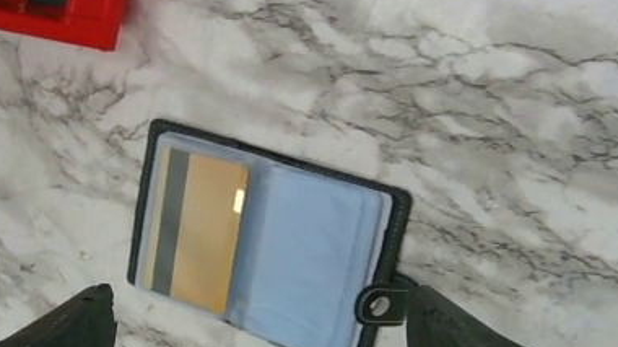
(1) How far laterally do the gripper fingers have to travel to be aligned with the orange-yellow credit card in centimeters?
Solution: 3.9 centimeters left, more or less.
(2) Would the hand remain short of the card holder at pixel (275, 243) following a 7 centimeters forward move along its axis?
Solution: yes
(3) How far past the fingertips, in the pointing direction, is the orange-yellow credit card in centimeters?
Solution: Close to 15.7 centimeters.
